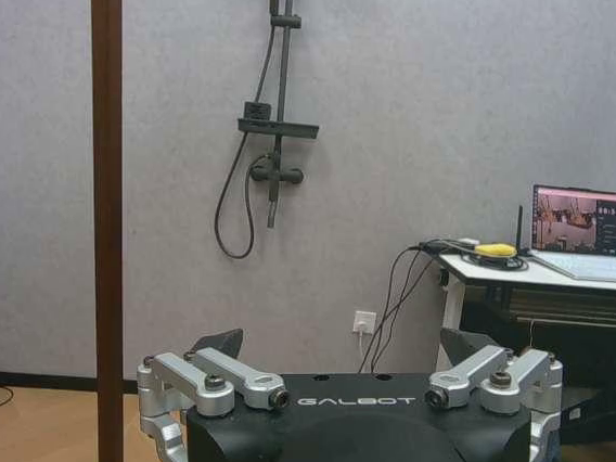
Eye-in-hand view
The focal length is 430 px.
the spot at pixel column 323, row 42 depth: 1.54 m
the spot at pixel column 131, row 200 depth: 1.64 m
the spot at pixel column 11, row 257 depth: 1.70 m
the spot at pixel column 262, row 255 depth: 1.66 m
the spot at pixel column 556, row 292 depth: 1.14 m
